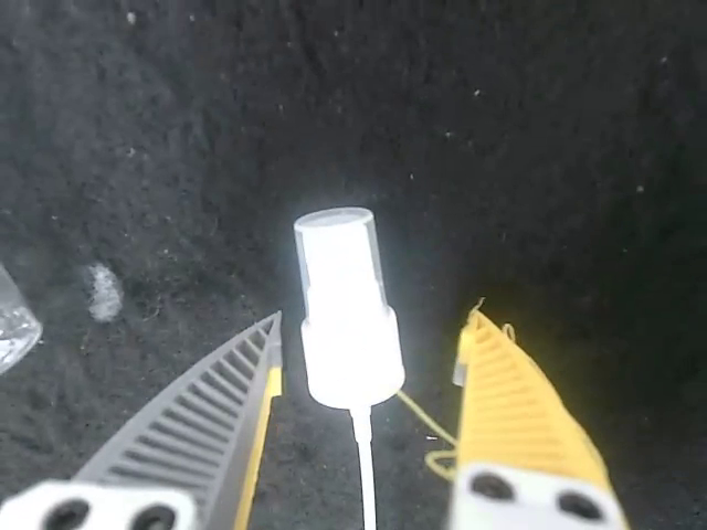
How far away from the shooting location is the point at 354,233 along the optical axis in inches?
4.35

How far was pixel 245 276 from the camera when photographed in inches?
5.24

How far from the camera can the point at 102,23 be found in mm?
115

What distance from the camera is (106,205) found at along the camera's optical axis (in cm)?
12.8

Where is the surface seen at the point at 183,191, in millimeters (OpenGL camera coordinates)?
(-40, 17, -126)

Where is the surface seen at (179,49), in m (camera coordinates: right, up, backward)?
(-0.037, 0.048, -0.116)

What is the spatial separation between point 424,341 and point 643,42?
87 mm

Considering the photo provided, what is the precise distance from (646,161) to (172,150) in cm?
11.3

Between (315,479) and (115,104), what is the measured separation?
0.387ft

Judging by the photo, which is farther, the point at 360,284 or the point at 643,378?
the point at 643,378

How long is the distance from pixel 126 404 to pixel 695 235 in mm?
159

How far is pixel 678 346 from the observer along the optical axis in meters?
0.13

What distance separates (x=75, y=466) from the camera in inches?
6.07

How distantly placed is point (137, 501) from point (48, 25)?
105mm

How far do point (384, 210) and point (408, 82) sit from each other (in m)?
0.03

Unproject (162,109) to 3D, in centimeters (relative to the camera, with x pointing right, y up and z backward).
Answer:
(-4.3, 3.5, -12.0)

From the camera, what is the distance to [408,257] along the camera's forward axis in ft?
0.42

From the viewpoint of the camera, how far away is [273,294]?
134 millimetres

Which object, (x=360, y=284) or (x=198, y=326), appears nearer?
(x=360, y=284)

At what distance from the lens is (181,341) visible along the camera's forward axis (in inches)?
5.51
